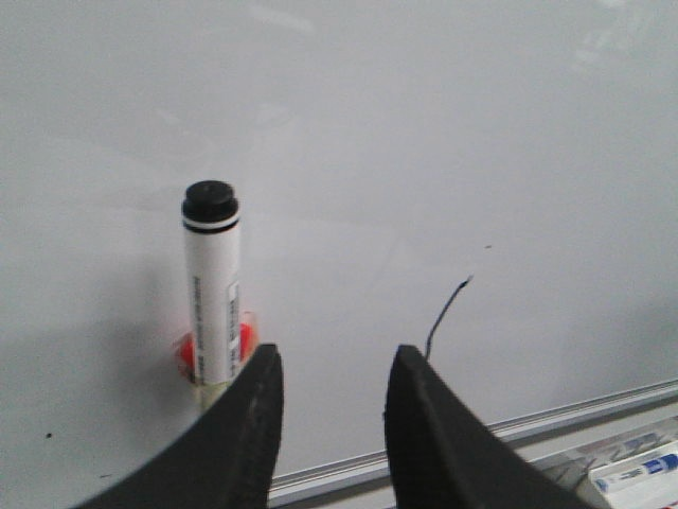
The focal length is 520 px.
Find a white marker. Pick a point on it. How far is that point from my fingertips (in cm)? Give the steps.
Where the fingertips would meet: pixel (337, 382), depth: about 11.6 cm
White marker: pixel (210, 204), depth: about 13.8 cm
Forward = object depth - fingertip depth = 13.8 - 11.6 = 2.2 cm
Right of the fingertips: about -3.4 cm
Down from the fingertips: about -4.1 cm
Distance = sqrt(forward^2 + right^2 + down^2) = sqrt(2.2^2 + (-3.4)^2 + (-4.1)^2) = 5.8 cm
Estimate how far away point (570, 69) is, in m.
0.20
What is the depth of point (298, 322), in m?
0.21
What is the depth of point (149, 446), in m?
0.21
